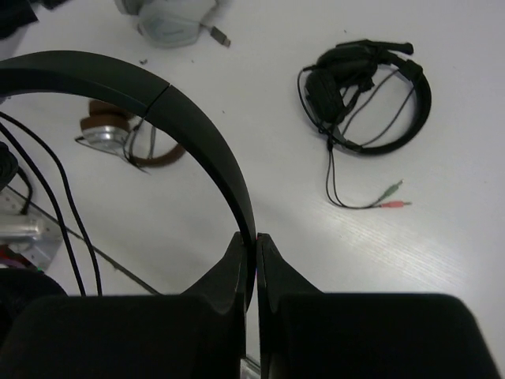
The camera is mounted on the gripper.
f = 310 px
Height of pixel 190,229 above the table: 0 centimeters
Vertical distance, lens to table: 51 centimeters
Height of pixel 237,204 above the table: 40 centimeters
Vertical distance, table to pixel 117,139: 3 centimeters
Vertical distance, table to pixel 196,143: 42 centimeters
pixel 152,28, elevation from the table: 6 centimeters
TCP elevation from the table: 36 centimeters
